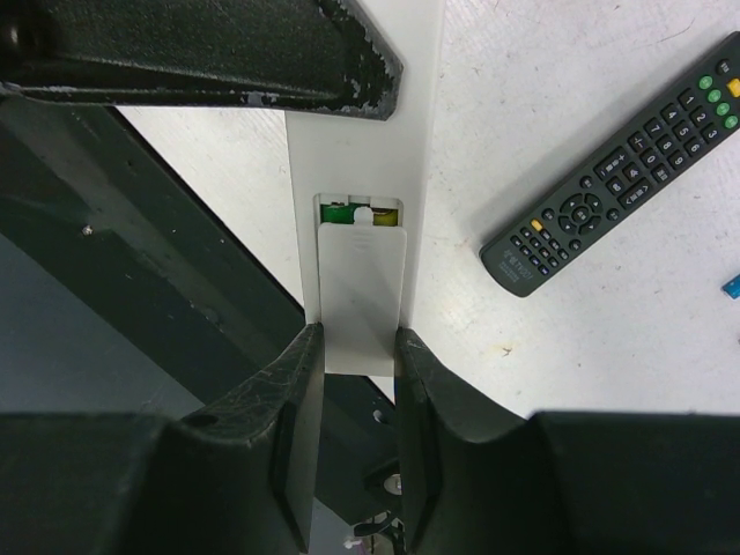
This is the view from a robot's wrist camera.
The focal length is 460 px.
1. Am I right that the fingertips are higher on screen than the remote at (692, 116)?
no
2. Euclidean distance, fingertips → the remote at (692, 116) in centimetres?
24.0
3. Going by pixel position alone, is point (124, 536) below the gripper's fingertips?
yes
